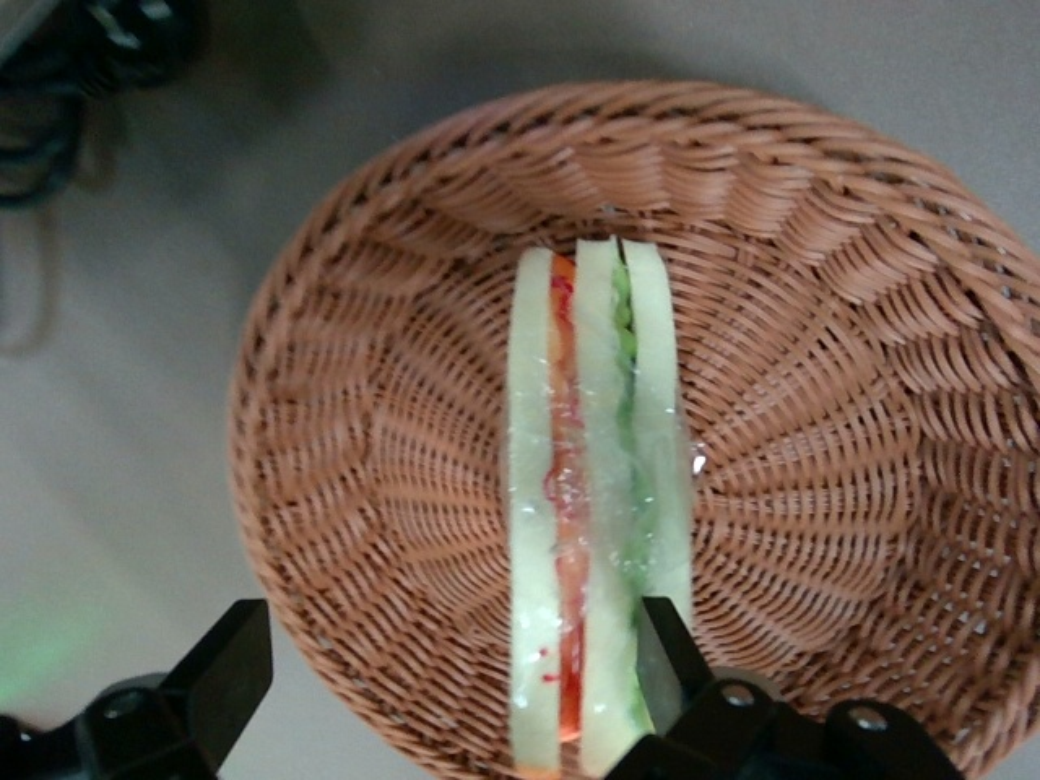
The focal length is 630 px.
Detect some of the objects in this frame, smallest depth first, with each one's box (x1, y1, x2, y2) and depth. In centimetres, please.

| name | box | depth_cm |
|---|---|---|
| wrapped sandwich | [505, 240, 692, 777] | 17.7 |
| brown wicker basket | [231, 83, 1040, 778] | 21.4 |

